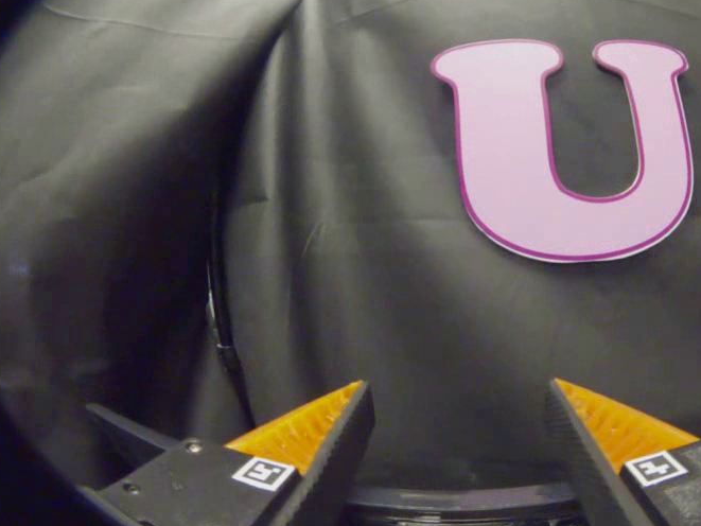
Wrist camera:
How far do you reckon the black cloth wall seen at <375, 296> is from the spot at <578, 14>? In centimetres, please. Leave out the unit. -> 48.1
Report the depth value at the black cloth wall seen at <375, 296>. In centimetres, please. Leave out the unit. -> 36.7
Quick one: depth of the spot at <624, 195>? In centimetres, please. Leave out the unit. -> 25.4
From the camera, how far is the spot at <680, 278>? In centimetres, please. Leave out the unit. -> 23.2
